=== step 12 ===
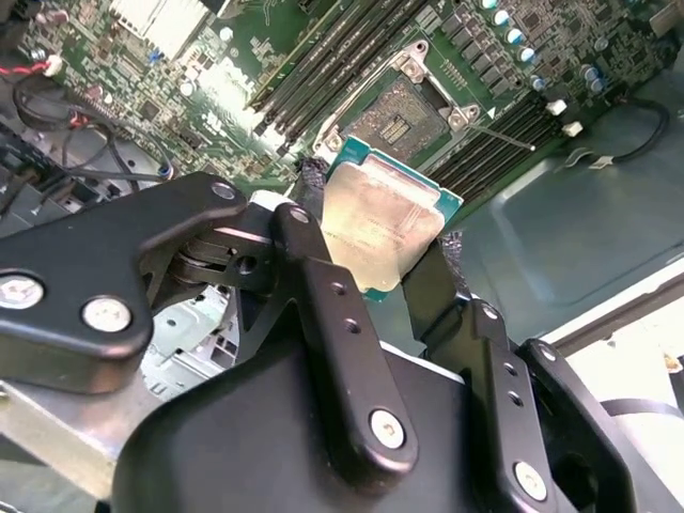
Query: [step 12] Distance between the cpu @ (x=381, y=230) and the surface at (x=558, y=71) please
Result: 21.0 cm
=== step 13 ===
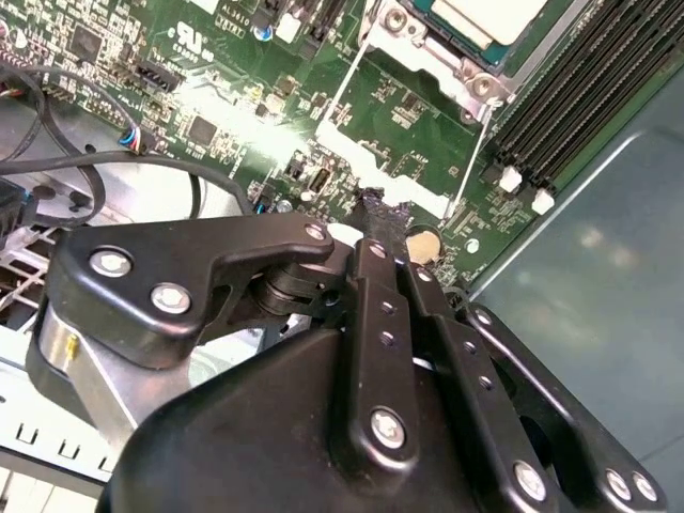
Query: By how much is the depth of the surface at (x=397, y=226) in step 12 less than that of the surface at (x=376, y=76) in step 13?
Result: 4.1 cm
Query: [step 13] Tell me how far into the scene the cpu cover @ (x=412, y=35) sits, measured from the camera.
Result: 17.2 cm
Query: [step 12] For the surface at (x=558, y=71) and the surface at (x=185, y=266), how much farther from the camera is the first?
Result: 17.3 cm
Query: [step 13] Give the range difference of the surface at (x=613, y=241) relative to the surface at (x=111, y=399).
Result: 13.3 cm
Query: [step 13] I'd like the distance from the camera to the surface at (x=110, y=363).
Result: 6.7 cm
